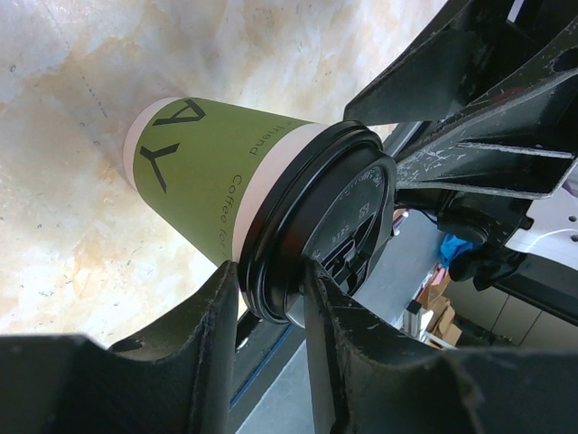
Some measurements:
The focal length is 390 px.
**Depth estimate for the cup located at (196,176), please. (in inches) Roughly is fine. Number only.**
6

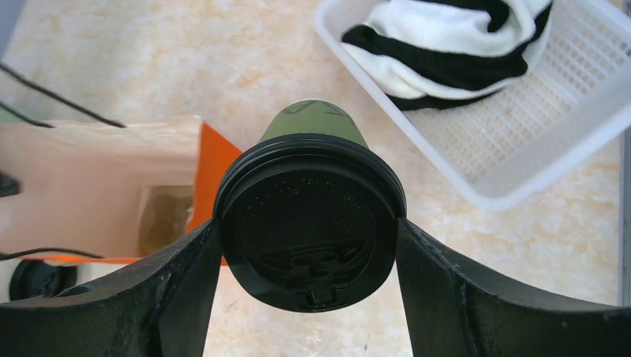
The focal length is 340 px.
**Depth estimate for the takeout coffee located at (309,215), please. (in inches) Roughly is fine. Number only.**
5

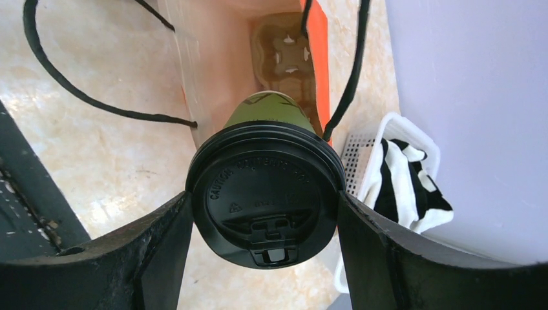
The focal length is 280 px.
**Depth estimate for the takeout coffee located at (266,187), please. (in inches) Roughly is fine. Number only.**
5

